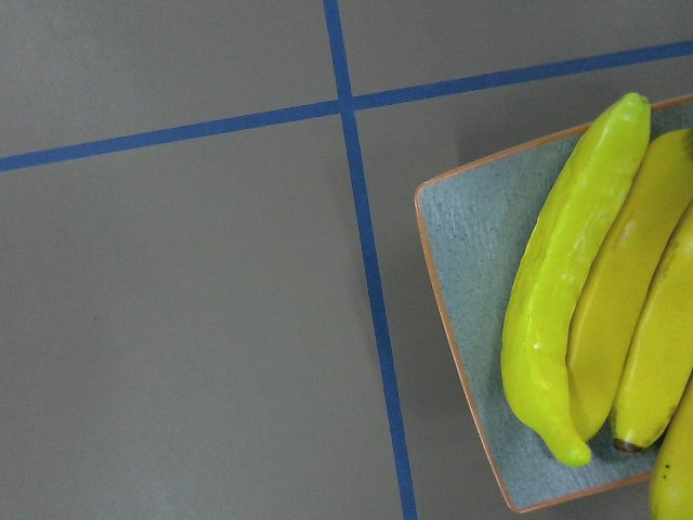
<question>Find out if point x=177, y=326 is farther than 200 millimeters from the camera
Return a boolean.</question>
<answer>True</answer>
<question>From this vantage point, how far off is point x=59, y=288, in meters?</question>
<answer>0.378 meters</answer>
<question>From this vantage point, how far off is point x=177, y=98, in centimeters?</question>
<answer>36.8 centimeters</answer>
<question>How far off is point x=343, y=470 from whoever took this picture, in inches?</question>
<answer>14.6 inches</answer>
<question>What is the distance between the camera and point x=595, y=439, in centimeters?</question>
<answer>30.9 centimeters</answer>
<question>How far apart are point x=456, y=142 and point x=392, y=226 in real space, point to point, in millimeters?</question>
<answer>75 millimeters</answer>
